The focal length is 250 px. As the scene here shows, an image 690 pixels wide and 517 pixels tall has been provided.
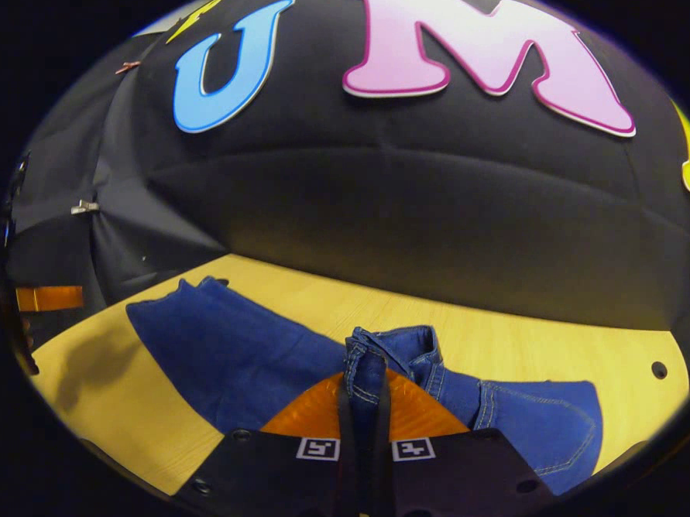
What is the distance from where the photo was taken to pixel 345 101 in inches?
9.54

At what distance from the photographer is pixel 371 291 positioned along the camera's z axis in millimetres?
423

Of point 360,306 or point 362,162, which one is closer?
point 362,162

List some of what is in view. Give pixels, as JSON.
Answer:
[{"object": "waist", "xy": [393, 350]}, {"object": "legs", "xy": [223, 346]}]

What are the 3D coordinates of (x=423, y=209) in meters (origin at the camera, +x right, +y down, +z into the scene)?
(0.096, -0.070, 0.291)

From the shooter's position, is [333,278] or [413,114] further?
[333,278]

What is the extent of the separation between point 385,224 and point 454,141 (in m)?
0.16

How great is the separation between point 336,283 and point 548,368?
1.263 ft

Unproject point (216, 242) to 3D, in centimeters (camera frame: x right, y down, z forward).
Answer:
(-34.7, -5.1, 60.5)

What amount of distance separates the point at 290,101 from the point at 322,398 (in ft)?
1.19

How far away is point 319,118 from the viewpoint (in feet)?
0.88

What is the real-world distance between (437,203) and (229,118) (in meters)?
0.36

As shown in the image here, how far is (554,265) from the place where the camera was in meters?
0.24

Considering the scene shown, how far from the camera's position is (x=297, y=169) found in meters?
0.33

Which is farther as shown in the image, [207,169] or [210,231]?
[210,231]

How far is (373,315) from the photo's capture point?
0.36 meters

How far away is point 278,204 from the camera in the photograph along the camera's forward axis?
40.0cm

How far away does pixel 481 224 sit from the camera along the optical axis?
0.870 ft
